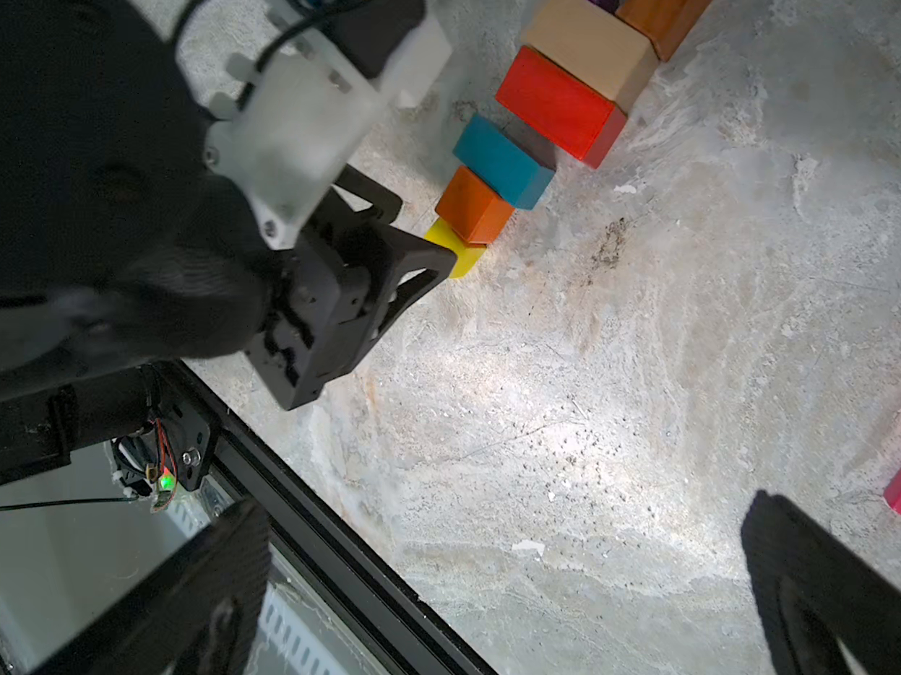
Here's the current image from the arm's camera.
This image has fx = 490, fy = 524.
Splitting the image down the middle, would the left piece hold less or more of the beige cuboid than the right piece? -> less
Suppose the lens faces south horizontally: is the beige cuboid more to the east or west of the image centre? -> west
